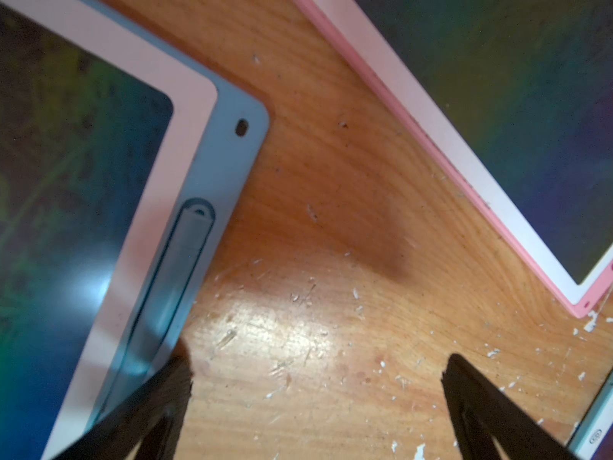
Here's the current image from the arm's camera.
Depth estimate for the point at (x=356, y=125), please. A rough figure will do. 9 centimeters.
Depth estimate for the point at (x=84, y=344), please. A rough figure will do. 8 centimeters.
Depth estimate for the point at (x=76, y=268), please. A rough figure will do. 8 centimeters.
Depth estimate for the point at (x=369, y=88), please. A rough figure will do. 8 centimeters.
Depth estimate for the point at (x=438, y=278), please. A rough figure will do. 12 centimeters.
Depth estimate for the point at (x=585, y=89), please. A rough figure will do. 11 centimeters.
